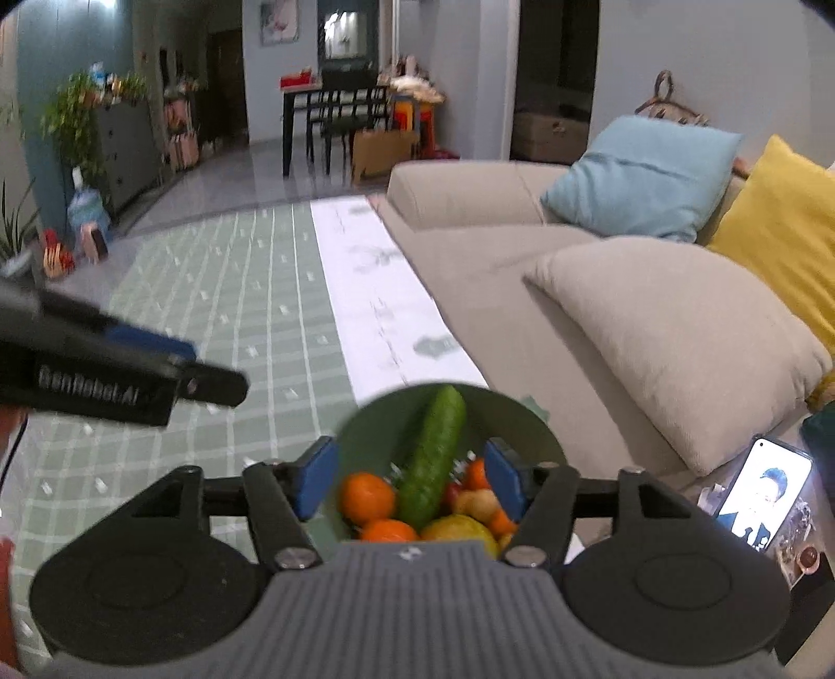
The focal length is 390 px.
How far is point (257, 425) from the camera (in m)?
0.401
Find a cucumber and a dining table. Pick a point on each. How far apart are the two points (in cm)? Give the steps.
Cucumber: pixel (436, 457), depth ≈ 30.9 cm
Dining table: pixel (305, 88), depth ≈ 235.5 cm
Offset in the image plane ≈ 221.6 cm
Depth offset = 235.5 − 30.9 = 204.6 cm
Straight-line distance = √(offset in the image plane² + depth offset²) = √(221.6² + 204.6²) = 301.6 cm
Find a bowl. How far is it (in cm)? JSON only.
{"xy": [522, 418], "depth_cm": 32.8}
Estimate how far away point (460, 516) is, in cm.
27.7
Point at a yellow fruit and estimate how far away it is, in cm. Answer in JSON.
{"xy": [458, 528], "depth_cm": 26.1}
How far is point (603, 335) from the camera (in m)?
0.453
